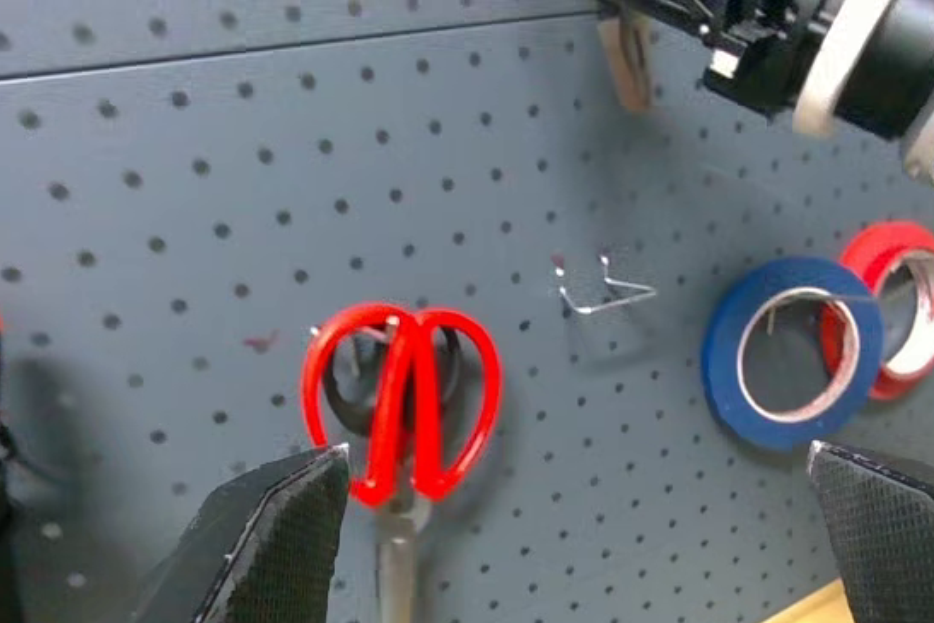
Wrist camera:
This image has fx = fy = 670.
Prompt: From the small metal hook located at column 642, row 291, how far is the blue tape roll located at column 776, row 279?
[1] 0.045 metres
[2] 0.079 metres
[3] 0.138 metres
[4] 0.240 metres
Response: 2

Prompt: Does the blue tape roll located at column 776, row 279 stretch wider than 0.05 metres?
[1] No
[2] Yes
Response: 2

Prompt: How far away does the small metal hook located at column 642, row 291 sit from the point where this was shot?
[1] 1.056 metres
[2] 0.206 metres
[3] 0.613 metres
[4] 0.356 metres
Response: 4

